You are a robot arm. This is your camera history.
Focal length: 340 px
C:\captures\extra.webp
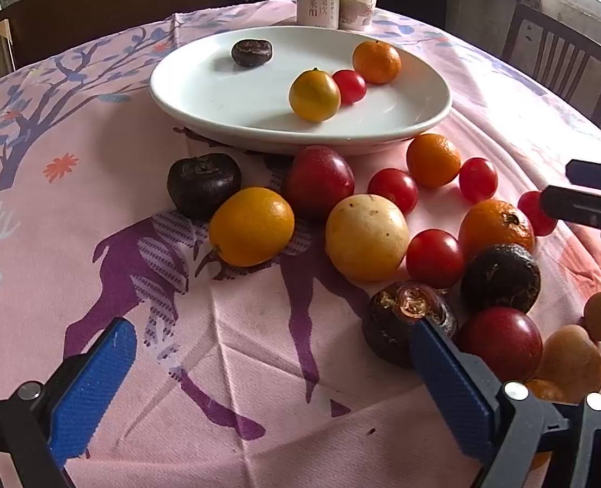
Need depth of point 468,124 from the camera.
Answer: 267mm
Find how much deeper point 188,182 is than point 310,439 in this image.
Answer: 60mm
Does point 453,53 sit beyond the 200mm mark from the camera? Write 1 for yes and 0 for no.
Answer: 1
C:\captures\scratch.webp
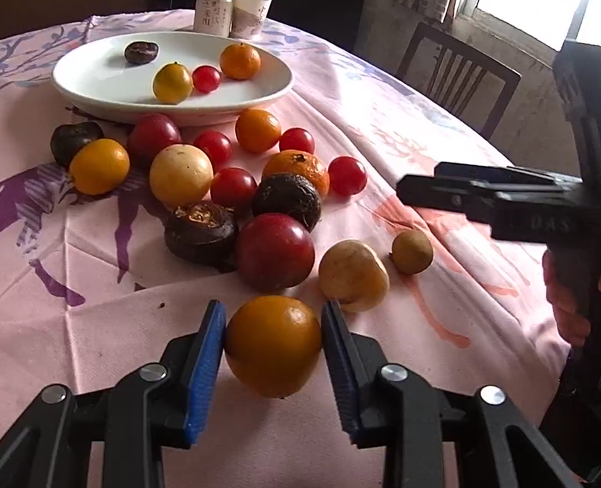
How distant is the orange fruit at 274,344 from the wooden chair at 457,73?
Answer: 1013mm
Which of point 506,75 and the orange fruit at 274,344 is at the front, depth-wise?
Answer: The orange fruit at 274,344
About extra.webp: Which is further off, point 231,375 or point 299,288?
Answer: Point 299,288
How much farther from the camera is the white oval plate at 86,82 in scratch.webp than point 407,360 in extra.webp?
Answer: 145mm
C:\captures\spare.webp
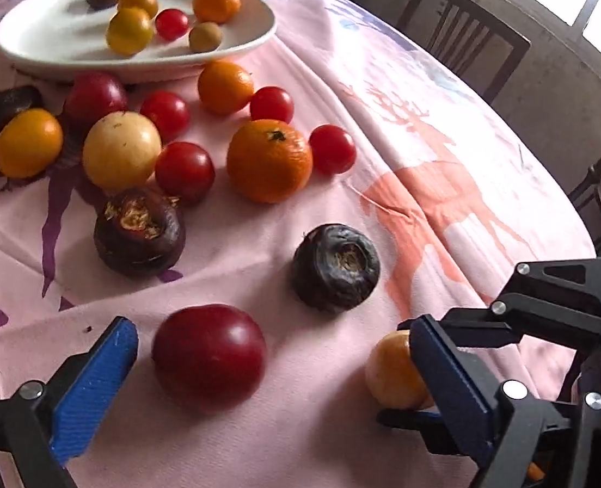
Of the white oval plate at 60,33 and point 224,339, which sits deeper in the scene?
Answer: The white oval plate at 60,33
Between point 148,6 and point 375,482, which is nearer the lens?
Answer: Point 375,482
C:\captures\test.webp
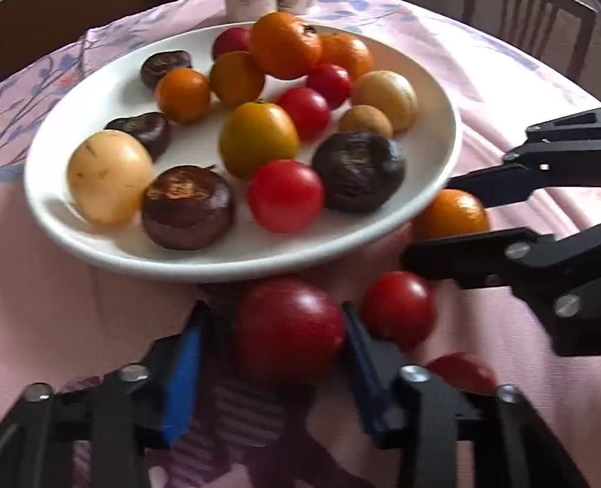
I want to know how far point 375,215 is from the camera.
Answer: 140mm
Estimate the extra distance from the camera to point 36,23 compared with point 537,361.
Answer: 480mm
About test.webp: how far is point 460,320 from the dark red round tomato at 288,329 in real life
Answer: 79mm
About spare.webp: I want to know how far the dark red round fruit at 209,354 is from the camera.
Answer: 95mm
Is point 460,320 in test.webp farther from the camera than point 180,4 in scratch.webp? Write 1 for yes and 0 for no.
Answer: 0
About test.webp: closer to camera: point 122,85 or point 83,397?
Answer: Point 83,397
